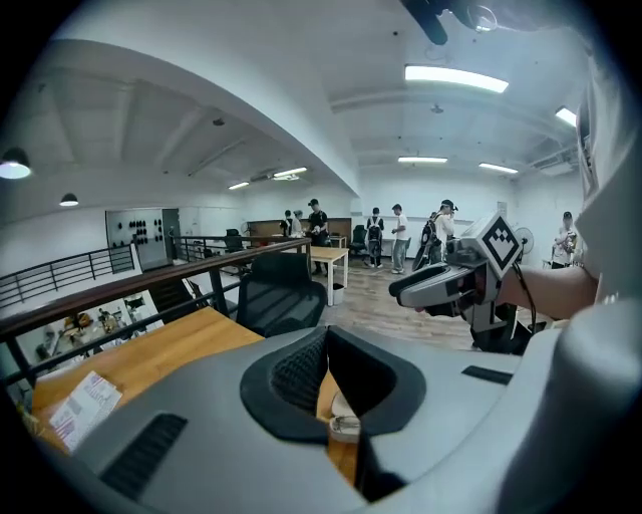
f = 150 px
1. Tell me the distance from the viewpoint to point (285, 143). (Unit: meters) Roughly is fine. Digits only.
1.5
2. How much further away from here is point (277, 167) than point (344, 154) in meters? Roughly is fine. Digits only.
1.7
3. Measure the straight-line distance from point (367, 121) to point (415, 198). (Unit: meters) Roughly is fine. Digits only.
2.8
4. I need the actual distance from point (443, 144) to point (341, 280), not the on-screen one. (Unit: meters) Roughly is fine. Digits only.
4.5
5. What's the distance from my viewpoint to point (341, 280) in meters? Roughly is fine. Digits only.
3.2
6. From this vantage point, how far off is point (415, 198) in meters? Roughly is fine. Digits only.
4.3
